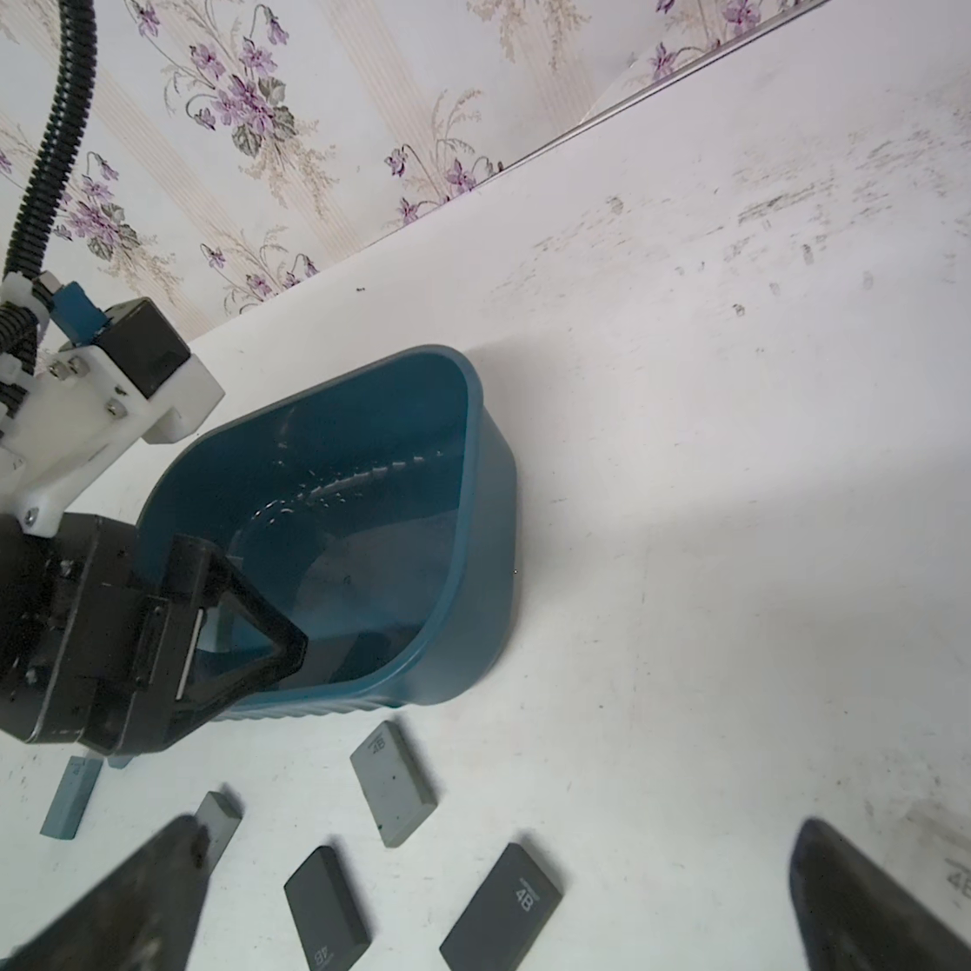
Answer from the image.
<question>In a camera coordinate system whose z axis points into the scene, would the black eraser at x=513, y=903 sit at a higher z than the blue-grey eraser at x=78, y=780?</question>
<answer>no</answer>
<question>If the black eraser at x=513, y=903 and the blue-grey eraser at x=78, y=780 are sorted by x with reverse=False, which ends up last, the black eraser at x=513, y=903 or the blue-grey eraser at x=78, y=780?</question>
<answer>the black eraser</answer>
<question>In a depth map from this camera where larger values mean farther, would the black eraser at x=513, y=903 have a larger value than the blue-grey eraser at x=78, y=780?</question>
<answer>no</answer>
